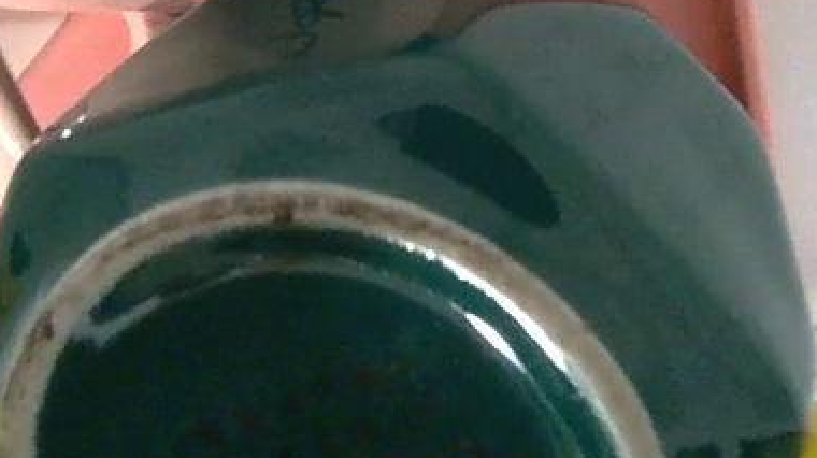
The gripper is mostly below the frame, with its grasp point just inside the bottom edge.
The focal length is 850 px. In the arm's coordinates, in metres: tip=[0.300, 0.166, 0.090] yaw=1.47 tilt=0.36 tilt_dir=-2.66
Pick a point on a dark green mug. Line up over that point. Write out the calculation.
Dark green mug: at (394, 310)
Going straight down, the gripper lands at: (396, 441)
Gap right in the image ≈ 0.006 m
Gap up in the image ≈ 0.027 m
Image right, in the arm's axes = (cos(yaw), sin(yaw)) = (cos(1.47), sin(1.47)) = (0.101, 0.995)
Image up, in the arm's axes = (-sin(yaw), cos(yaw)) = (-0.995, 0.101)
Move = gap right × image right + gap up × image up = 0.006 × (0.101, 0.995) + 0.027 × (-0.995, 0.101) = (-0.026, 0.009) m
Target = tip + move = (0.300, 0.166) + (-0.026, 0.009) = (0.274, 0.175) m
Distance to move = √((-0.026)² + 0.009²) = 0.028 m
Lined up before the move (within 0.02 m)? 0.028 ≥ 0.02, so no
